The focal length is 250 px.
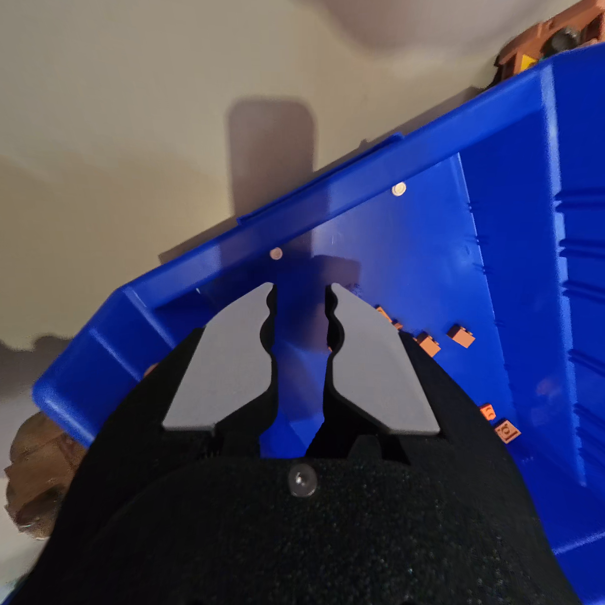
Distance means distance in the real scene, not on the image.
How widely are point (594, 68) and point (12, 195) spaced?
27.1cm

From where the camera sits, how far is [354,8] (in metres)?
0.129

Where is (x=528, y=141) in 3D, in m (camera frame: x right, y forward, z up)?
(0.105, 0.118, 0.075)

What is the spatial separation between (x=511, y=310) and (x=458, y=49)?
6.33 inches

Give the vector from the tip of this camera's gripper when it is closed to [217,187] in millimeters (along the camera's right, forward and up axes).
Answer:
(-50, 6, 60)

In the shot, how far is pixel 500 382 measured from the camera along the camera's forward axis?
22.0cm

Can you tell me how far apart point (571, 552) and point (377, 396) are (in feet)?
0.798

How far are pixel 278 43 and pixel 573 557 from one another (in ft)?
1.207

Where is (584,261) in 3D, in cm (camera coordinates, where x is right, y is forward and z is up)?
(13.5, 12.1, 2.0)

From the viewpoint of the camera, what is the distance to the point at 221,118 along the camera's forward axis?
139mm

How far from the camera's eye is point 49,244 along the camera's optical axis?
0.497 feet

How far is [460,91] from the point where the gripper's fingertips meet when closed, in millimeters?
145

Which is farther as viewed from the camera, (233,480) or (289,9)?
(289,9)

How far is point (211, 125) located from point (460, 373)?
251mm

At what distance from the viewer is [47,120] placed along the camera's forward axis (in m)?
0.132

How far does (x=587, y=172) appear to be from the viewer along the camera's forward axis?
0.344ft

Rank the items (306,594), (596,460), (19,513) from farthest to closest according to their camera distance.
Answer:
(596,460) > (19,513) > (306,594)

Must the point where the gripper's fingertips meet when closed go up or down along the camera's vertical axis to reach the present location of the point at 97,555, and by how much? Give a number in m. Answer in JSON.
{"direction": "down", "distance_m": 0.048}

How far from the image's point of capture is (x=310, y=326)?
0.611 feet

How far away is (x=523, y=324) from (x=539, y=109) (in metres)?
0.126

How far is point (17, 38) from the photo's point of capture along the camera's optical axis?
120 mm

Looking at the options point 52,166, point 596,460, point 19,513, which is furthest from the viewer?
point 596,460

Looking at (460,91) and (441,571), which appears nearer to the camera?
(441,571)

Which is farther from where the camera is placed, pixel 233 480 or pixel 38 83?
pixel 38 83

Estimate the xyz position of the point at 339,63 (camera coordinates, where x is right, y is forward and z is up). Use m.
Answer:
(0.020, 0.136, 0.128)

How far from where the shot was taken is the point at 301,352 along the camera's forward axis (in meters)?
0.192

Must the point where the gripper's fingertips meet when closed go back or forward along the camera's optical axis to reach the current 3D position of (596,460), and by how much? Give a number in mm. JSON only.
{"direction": "forward", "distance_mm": 26}
